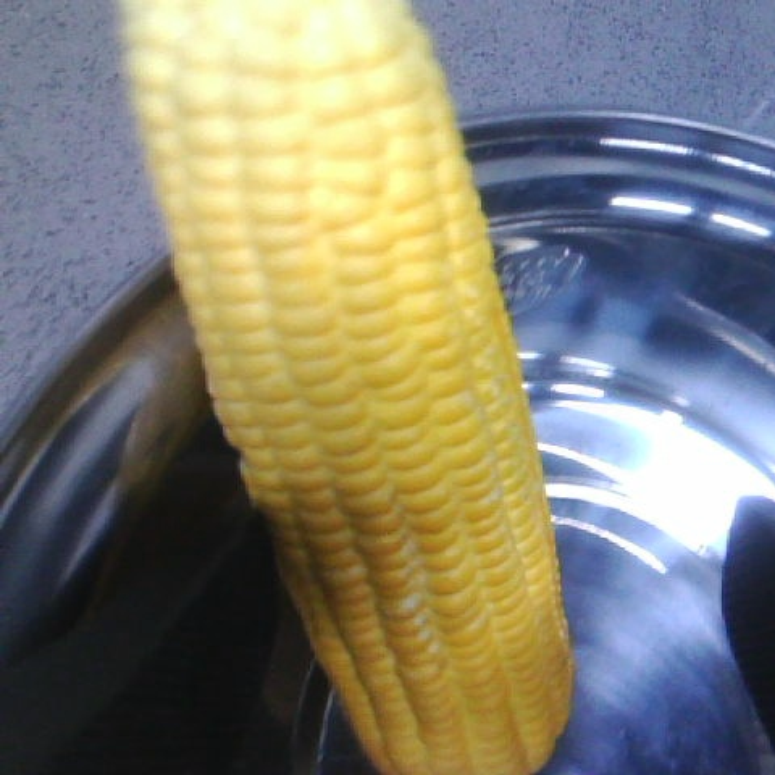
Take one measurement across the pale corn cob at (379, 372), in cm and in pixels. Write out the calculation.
Physical size: about 4.0 cm
Endpoints: (217, 412), (512, 341)
Size in pixels = sqrt((512 - 217)^2 + (412 - 341)^2) = 303 px
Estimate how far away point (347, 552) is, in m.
0.108
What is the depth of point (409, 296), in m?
0.095
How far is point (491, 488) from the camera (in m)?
0.110
